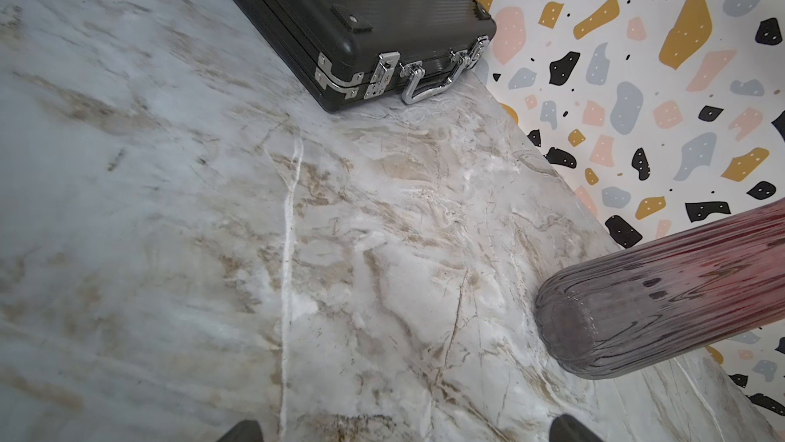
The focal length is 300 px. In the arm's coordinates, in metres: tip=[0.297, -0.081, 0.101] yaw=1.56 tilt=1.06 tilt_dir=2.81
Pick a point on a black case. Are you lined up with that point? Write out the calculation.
Black case: at (361, 39)
Spot straight below the gripper: (321, 435)
Error right in the picture: about -0.020 m, after correcting for the viewing angle (in raw pixels, the point is right of the landing spot)
Error up in the picture: about 0.255 m
Picture right, in the arm's axes = (cos(yaw), sin(yaw)) = (cos(1.56), sin(1.56)) = (0.011, 1.000)
Picture up, in the arm's axes = (-sin(yaw), cos(yaw)) = (-1.000, 0.011)
Move = error right * picture right + error up * picture up = -0.020 * (0.011, 1.000) + 0.255 * (-1.000, 0.011) = (-0.255, -0.017) m
Target = tip + move = (0.297, -0.081) + (-0.255, -0.017) = (0.042, -0.098) m
Distance to move = sqrt((-0.255)^2 + (-0.017)^2) = 0.256 m
Lined up (within 0.02 m)? 0.256 >= 0.02, so no
